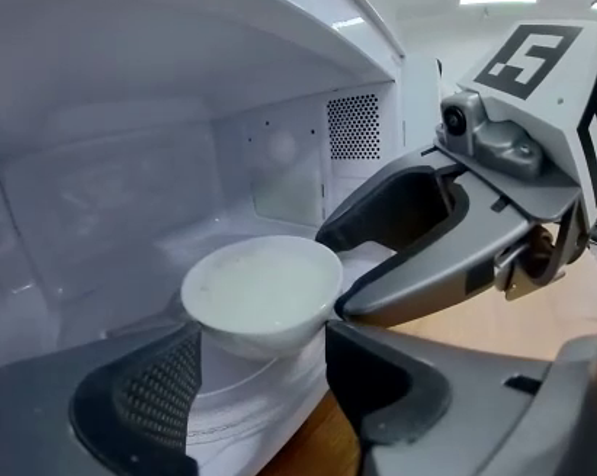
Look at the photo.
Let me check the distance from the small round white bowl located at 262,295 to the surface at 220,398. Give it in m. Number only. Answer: 0.068
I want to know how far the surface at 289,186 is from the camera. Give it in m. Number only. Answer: 0.248
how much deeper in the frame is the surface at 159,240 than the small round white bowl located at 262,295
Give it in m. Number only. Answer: 0.168
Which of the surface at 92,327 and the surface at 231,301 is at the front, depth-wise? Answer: surface at 231,301
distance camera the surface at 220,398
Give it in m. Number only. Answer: 0.104
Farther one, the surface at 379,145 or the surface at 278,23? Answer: surface at 379,145
